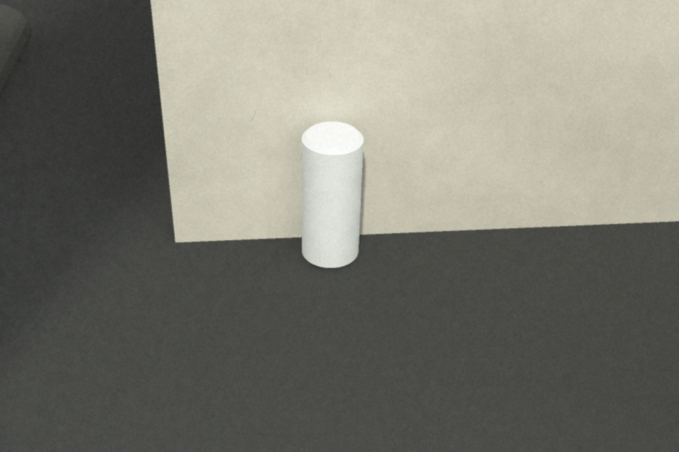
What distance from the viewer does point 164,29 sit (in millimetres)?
252

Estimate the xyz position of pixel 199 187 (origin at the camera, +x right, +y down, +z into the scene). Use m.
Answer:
(-0.044, -0.012, 0.284)

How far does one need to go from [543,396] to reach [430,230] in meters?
0.078

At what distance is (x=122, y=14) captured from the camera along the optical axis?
0.441m

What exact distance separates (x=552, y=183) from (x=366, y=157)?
6.3 cm

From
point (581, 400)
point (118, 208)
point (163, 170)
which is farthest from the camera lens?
point (163, 170)

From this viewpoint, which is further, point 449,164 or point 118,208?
point 118,208

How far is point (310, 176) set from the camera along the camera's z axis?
0.267m

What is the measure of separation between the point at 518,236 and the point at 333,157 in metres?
0.077

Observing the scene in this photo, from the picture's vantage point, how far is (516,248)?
0.297 meters

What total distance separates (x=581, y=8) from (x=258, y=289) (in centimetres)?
12.6

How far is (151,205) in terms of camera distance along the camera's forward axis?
312 mm

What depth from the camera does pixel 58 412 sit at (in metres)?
0.235

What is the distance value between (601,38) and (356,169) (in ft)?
0.267

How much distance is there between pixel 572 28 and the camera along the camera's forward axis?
0.265 meters

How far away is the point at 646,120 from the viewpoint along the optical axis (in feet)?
0.939

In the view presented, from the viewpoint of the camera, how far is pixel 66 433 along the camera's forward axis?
0.229 metres

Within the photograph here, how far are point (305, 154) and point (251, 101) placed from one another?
0.023 metres

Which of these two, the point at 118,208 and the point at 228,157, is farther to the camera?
the point at 118,208

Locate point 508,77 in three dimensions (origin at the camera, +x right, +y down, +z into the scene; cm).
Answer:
(5.0, -4.4, 27.2)

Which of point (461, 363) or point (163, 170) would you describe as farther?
point (163, 170)

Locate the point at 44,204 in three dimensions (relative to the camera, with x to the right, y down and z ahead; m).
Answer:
(-0.100, -0.007, 0.311)

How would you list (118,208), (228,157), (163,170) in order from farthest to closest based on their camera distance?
(163,170) → (118,208) → (228,157)
